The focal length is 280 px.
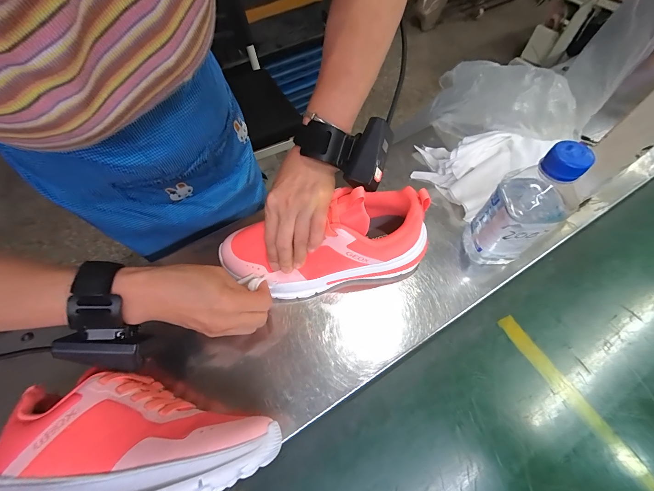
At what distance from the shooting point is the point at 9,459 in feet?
0.703

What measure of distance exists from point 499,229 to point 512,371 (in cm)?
16.9

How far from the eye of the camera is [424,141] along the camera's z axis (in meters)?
0.476

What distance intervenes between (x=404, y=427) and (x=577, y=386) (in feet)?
0.667

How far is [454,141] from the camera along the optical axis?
1.543 feet

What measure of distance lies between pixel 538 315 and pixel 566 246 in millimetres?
115

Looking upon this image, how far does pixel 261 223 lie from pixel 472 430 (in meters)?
0.326

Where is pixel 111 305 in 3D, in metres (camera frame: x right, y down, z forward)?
(-0.177, 0.049, 0.231)

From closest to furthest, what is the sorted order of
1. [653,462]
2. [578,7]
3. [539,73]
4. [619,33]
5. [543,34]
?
[653,462], [619,33], [539,73], [578,7], [543,34]

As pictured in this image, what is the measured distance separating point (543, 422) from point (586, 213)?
0.284 metres

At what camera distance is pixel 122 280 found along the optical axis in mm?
237

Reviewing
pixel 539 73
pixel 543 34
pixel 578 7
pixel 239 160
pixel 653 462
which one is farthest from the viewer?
pixel 543 34

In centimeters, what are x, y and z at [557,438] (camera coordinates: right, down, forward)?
(24.1, 20.2, 29.6)

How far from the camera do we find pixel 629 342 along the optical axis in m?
0.339

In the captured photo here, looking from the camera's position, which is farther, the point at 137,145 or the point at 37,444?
the point at 137,145

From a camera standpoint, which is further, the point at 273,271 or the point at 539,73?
the point at 539,73

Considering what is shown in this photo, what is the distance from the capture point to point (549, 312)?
36.1 centimetres

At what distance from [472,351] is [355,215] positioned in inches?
8.79

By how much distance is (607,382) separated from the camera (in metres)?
0.320

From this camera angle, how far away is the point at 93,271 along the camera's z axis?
0.230m

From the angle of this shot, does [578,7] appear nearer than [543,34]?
Yes

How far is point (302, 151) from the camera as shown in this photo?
0.294m

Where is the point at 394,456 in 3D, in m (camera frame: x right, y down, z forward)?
(0.069, 0.218, 0.292)
